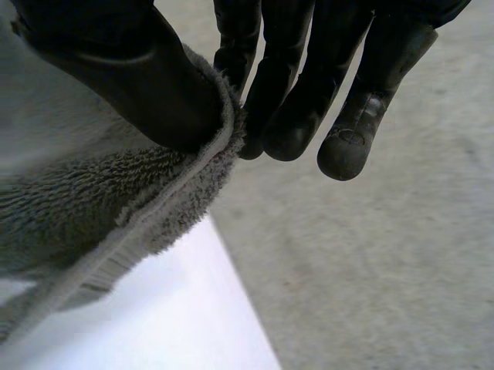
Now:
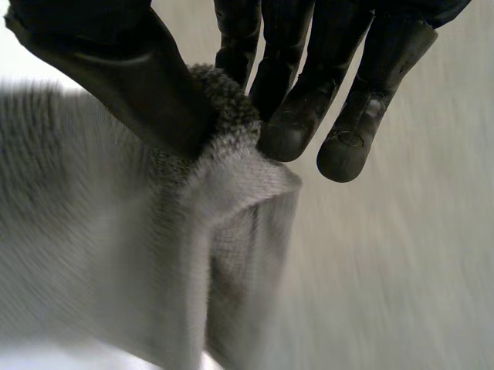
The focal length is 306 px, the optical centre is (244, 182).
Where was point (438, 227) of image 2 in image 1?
[436, 318]
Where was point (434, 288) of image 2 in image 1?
out of view
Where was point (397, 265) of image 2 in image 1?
[407, 355]
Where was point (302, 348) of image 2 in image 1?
out of view
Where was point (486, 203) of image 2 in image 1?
[475, 295]
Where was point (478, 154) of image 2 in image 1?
[456, 252]
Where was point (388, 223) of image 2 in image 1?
[391, 314]
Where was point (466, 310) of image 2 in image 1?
out of view
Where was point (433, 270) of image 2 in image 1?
[442, 359]
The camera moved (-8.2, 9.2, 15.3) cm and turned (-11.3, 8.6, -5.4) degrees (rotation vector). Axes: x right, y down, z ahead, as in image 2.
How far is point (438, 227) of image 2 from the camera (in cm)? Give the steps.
Same point in image 1: (436, 318)
Lens distortion: small
Without the rotation = (436, 318) rotated by (11.3, -8.6, 5.4) degrees = (358, 257)
Parallax in x = 358 - 438 = -80 px
Pixels from centre = 358 - 244 = 114 px
Depth = (focal length * move right - pixels from centre * move ahead) / parallax = (306 * (-8.2) - 114 * 15.3) / (-80) = (-2509.2 - 1744.2) / (-80) = -4253.4 / (-80) = 53.2 cm
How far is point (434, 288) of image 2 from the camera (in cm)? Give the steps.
Same point in image 1: out of view, so can't triangulate
Depth by eye: about 55.8 cm
